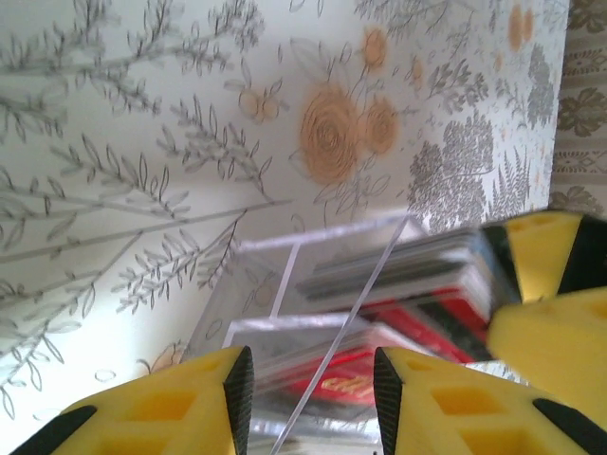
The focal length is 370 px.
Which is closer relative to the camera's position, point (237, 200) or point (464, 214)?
point (237, 200)

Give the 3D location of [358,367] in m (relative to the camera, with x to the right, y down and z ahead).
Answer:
(0.016, 0.043, 0.112)

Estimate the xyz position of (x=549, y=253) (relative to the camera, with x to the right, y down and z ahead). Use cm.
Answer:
(10.6, 1.1, 16.0)

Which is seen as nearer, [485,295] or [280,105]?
[485,295]

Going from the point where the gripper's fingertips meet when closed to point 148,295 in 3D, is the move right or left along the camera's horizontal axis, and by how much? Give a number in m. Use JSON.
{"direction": "left", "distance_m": 0.053}

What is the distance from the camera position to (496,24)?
11.92 inches

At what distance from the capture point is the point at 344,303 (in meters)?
0.12

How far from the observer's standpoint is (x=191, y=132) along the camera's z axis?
0.12 metres

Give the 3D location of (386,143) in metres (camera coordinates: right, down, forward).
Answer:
(0.044, -0.047, 0.206)

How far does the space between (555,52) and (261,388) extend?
1.764 ft

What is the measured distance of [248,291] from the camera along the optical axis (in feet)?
0.48

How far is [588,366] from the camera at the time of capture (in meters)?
0.10

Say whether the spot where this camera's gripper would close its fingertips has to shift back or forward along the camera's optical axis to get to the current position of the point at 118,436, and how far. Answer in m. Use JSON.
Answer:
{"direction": "back", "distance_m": 0.035}

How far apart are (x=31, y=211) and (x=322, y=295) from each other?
0.09 m

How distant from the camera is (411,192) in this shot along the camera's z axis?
0.23 metres

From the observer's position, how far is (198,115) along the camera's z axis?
0.12 metres

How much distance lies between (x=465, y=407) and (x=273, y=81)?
4.90 inches

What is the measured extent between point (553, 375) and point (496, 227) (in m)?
0.08

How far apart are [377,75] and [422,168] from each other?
73mm

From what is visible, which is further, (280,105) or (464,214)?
(464,214)

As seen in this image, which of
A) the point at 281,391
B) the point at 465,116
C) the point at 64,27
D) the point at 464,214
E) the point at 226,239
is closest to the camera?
the point at 64,27

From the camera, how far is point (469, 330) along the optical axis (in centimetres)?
11.3

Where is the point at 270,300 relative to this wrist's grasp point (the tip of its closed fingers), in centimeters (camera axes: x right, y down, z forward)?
(-1.6, -0.6, 5.0)

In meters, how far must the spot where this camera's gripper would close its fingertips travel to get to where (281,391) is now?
0.03

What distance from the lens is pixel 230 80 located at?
0.13m

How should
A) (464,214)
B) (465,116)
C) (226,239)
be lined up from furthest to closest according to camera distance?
(464,214)
(465,116)
(226,239)
